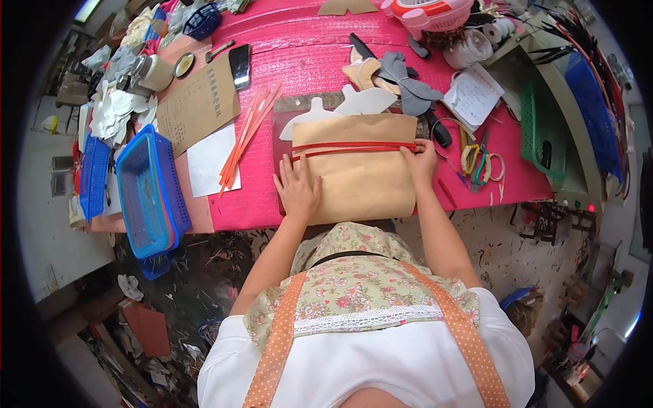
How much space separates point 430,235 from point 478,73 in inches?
21.41

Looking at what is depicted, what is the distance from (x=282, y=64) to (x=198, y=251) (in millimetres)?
1611

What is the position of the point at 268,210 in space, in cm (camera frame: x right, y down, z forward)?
(-18.8, 2.5, 54.2)

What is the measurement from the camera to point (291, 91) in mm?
503

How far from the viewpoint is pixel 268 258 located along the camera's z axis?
386 millimetres

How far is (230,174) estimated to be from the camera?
53.2 centimetres

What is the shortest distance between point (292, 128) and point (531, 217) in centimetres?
197.3

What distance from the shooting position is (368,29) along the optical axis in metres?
0.47

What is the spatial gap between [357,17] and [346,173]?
0.51 m

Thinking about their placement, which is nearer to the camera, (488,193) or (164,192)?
(164,192)

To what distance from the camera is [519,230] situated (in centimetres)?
125.0

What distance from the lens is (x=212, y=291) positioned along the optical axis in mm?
1479

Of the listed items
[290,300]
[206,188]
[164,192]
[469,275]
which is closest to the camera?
[290,300]

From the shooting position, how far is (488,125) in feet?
1.61

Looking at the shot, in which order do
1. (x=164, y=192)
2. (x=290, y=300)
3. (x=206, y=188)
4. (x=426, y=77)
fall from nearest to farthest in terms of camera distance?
(x=290, y=300) < (x=164, y=192) < (x=426, y=77) < (x=206, y=188)

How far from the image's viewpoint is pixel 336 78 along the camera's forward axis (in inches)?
19.68

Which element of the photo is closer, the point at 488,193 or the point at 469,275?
the point at 469,275

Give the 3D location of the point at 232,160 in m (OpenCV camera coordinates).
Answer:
(-0.296, -0.115, 0.529)

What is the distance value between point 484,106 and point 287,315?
2.185ft

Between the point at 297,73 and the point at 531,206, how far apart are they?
198.5 cm

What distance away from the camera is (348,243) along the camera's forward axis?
0.44 metres

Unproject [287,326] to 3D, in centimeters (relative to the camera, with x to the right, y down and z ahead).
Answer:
(-5.2, 13.0, 18.4)

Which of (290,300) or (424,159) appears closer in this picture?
(290,300)
